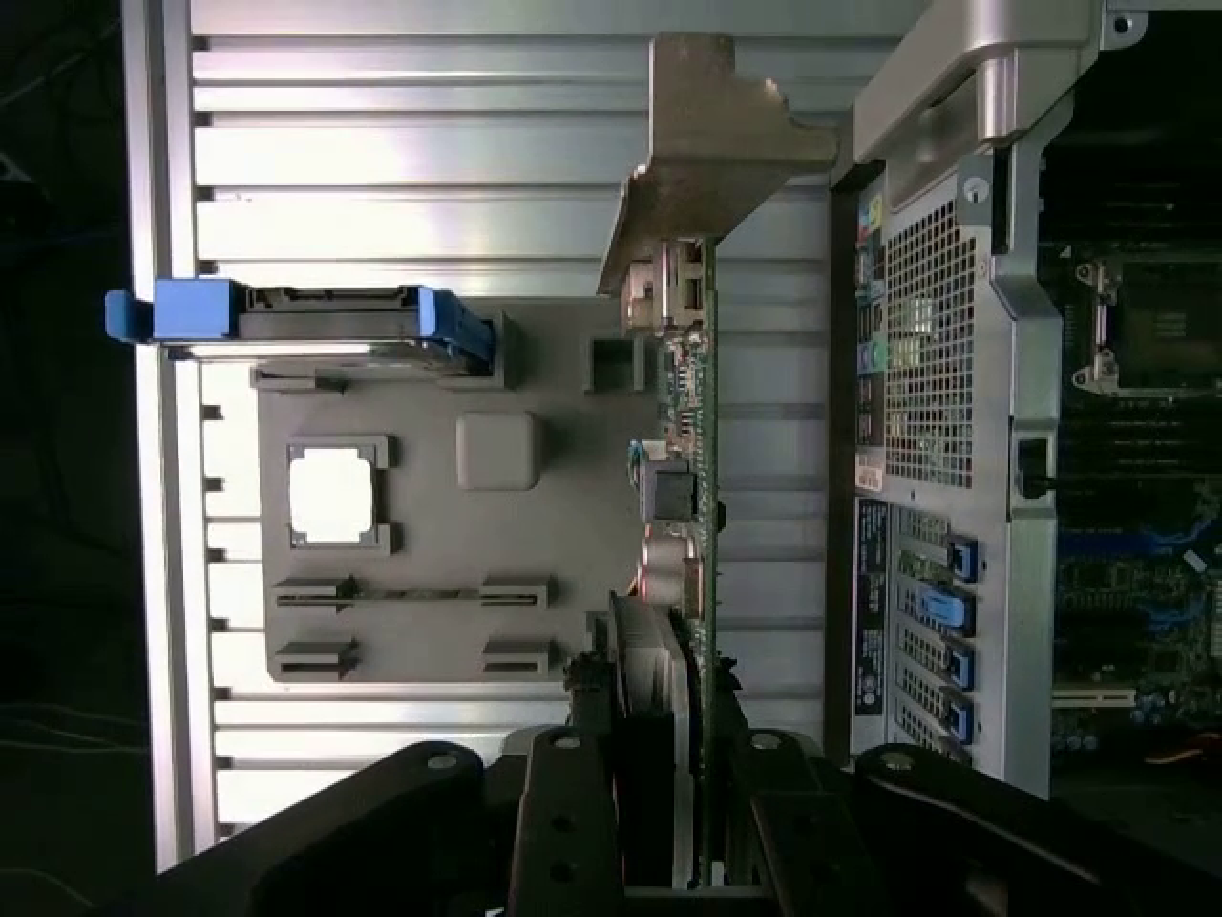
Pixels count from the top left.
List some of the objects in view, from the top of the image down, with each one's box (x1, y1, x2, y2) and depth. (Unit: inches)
1. silver computer case: [829, 0, 1140, 795]; 11.6 in
2. computer motherboard: [1039, 15, 1222, 768]; 15.4 in
3. gray square block: [456, 413, 540, 491]; 10.7 in

